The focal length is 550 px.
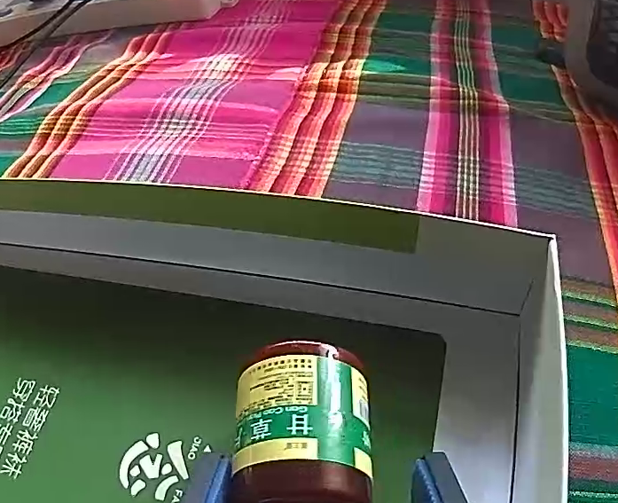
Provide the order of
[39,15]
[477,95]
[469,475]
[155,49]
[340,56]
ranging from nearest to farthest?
[469,475], [477,95], [340,56], [155,49], [39,15]

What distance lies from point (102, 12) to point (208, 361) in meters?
0.327

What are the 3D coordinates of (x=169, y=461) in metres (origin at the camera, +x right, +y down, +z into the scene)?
(-0.038, 0.055, 0.135)

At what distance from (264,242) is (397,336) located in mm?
49

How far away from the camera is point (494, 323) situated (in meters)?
0.159

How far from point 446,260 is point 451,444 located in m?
0.052

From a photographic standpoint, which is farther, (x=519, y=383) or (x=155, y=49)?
(x=155, y=49)

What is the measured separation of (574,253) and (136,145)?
0.639 feet

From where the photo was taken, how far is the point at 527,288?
152 millimetres

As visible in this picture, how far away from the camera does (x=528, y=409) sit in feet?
0.422

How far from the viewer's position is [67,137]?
0.256 meters

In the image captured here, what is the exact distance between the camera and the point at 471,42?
32.3 cm

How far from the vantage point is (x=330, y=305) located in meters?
0.167

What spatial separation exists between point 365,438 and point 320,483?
0.018 meters

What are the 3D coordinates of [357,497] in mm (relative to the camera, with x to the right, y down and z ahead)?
(10, 48, 99)

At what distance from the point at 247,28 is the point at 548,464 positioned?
0.323 meters

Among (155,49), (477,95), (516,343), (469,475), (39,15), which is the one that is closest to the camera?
(469,475)

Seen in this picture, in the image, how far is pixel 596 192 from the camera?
0.213 metres

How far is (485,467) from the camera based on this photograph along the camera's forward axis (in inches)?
5.06

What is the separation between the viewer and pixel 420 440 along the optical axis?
13.6 centimetres

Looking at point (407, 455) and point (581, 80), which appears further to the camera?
point (581, 80)

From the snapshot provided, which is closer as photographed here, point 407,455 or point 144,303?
point 407,455

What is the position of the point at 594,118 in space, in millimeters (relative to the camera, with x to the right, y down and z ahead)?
(148, -75, 254)
